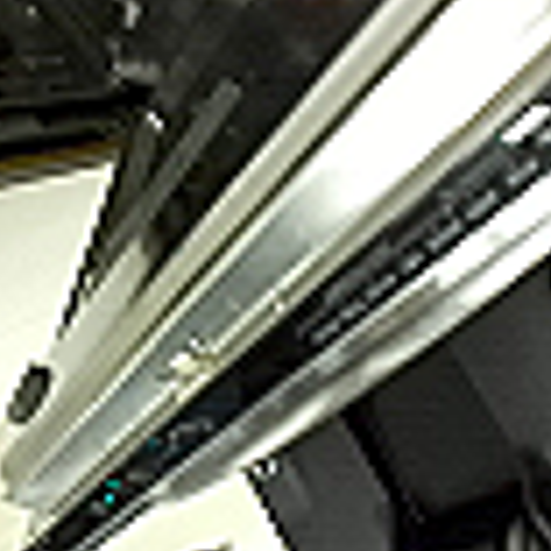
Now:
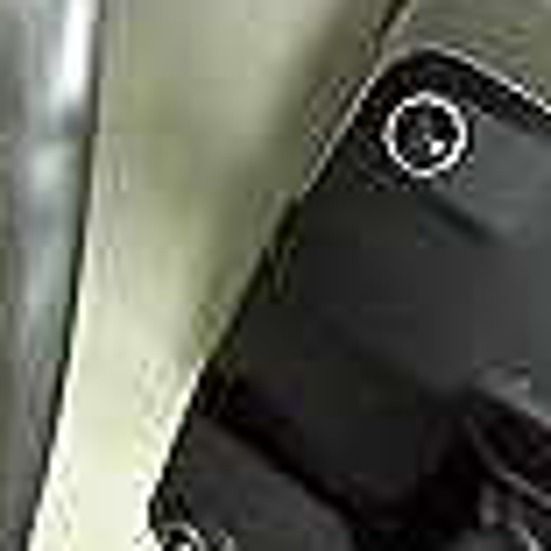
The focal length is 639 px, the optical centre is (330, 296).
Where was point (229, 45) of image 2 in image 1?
hidden
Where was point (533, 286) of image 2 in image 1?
out of view
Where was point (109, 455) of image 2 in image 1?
hidden
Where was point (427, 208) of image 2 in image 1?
out of view
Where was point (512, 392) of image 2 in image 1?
out of view
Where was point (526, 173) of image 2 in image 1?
out of view
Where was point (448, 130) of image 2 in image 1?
out of view
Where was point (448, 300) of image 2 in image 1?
out of view
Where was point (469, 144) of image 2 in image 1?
out of view
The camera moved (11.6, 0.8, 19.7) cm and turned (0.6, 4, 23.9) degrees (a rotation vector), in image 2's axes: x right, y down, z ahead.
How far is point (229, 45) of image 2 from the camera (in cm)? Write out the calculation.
Match in image 1: hidden, so can't triangulate
Estimated depth ≈ 72.8 cm
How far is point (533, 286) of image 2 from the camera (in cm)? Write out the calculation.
Match in image 1: out of view, so can't triangulate
Estimated depth ≈ 45.1 cm
